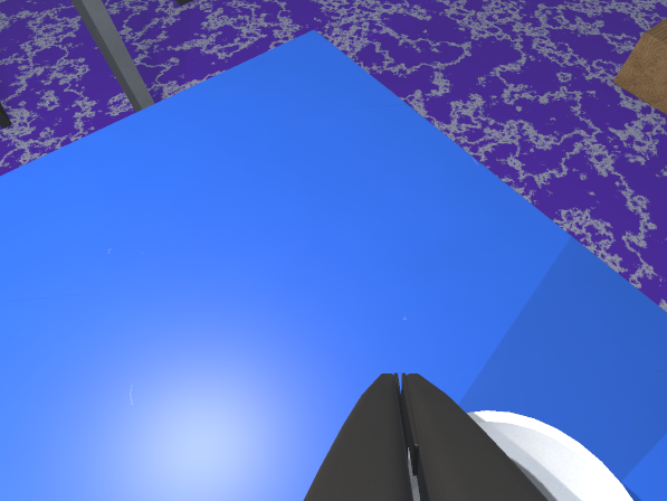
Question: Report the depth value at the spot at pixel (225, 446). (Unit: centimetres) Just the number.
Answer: 18.8

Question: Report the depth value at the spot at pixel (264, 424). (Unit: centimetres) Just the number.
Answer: 19.2

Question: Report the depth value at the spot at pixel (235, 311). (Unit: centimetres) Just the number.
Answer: 22.1

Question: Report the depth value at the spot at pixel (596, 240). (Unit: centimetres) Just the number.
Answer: 120.4

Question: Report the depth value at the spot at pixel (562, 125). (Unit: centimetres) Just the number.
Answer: 144.0

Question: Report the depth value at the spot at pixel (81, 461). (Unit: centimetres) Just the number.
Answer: 18.9

